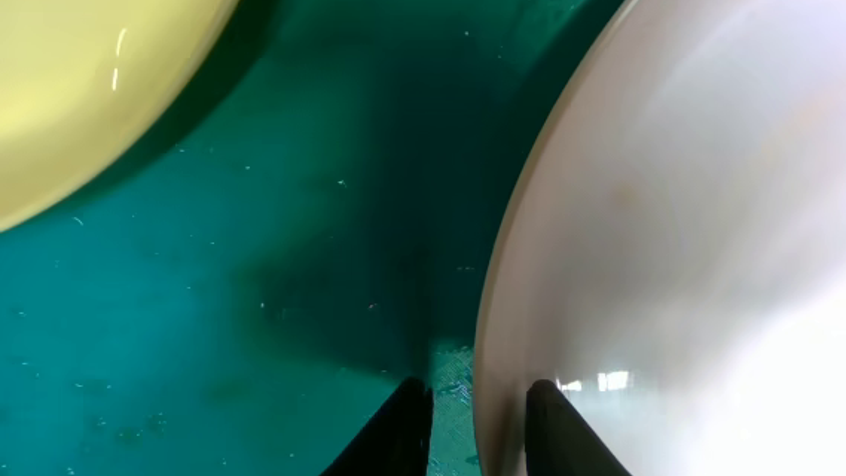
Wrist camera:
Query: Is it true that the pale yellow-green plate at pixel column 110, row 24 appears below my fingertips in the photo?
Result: no
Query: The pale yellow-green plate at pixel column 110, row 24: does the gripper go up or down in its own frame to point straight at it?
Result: up
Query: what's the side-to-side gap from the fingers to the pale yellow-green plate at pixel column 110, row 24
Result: 59 millimeters left
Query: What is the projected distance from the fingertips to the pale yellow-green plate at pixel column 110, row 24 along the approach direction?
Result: 14 millimeters
